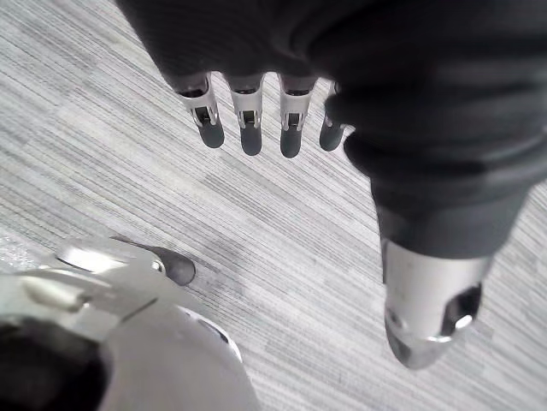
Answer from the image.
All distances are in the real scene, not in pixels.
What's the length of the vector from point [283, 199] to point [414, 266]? Around 54.8 cm.
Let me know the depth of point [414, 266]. Around 7.8 cm.
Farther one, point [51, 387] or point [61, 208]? Point [61, 208].
